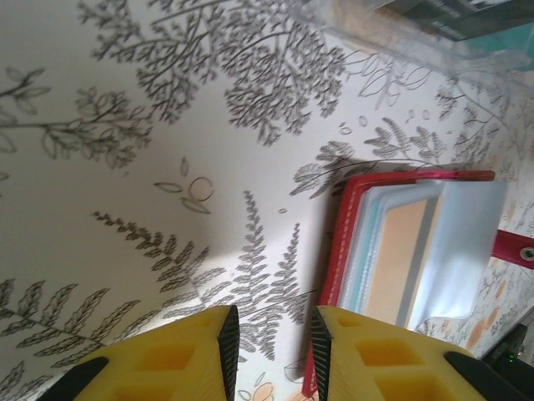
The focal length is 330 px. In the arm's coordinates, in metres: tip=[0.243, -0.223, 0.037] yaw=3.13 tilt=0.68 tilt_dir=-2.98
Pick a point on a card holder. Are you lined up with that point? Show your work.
Card holder: at (355, 251)
Where the gripper would land, going straight down: (232, 283)
Error right in the image ≈ 0.048 m
Error up in the image ≈ 0.001 m
Image right, in the arm's axes = (cos(yaw), sin(yaw)) = (cos(3.13), sin(3.13)) = (-1.000, 0.012)
Image up, in the arm's axes = (-sin(yaw), cos(yaw)) = (-0.012, -1.000)
Move = error right × image right + error up × image up = 0.048 × (-1.000, 0.012) + 0.001 × (-0.012, -1.000) = (-0.048, 0.000) m
New position = tip + move = (0.243, -0.223) + (-0.048, 0.000) = (0.195, -0.223) m
Distance to move = √((-0.048)² + 0.000²) = 0.048 m
Lined up (within 0.02 m)? 0.048 ≥ 0.02, so no
